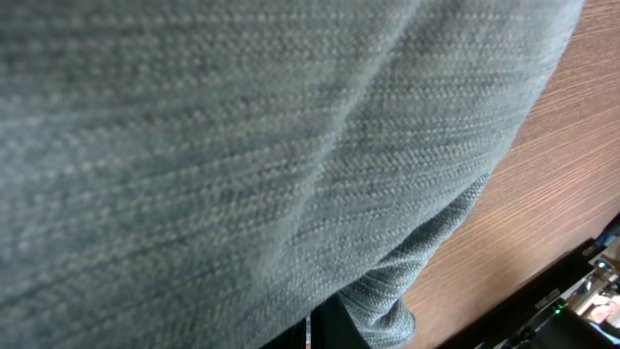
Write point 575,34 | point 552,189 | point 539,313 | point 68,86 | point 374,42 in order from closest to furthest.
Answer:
point 68,86
point 374,42
point 575,34
point 552,189
point 539,313

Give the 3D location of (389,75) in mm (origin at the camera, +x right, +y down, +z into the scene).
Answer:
(18, -22, 70)

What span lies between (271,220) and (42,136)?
0.038 meters

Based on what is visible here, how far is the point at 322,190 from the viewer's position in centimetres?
7.2

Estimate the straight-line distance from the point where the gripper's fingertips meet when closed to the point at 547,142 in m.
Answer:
0.150

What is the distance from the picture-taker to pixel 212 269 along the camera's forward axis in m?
0.060

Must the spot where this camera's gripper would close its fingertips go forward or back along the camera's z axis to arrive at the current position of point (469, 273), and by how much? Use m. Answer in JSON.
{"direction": "forward", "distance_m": 0.133}

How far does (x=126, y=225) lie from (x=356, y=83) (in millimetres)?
50

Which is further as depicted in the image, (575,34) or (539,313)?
(539,313)

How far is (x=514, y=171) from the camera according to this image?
0.162 m

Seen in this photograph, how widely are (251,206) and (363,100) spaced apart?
0.034 metres

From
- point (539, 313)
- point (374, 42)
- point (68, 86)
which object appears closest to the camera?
point (68, 86)

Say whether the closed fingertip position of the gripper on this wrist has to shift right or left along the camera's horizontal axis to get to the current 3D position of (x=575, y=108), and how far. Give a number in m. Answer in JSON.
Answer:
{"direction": "right", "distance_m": 0.132}

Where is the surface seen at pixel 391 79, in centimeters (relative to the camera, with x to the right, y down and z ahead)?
(1.8, -2.2, 7.1)

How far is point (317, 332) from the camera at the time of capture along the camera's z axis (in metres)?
0.064

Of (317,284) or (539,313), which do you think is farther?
(539,313)

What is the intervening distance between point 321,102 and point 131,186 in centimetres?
3.6

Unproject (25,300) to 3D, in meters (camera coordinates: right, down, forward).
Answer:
(-0.042, 0.018, 0.046)

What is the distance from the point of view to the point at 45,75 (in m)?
0.040

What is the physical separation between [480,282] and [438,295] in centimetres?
6.3

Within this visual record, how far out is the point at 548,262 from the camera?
14.65 inches

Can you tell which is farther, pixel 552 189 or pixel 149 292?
pixel 552 189

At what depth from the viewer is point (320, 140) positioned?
0.065 meters

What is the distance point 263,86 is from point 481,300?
33.3cm

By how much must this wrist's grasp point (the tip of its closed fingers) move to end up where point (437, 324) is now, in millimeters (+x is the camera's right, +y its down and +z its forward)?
(110, 94, 173)

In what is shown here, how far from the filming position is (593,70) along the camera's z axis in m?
0.140

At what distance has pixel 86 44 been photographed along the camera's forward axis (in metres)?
0.041
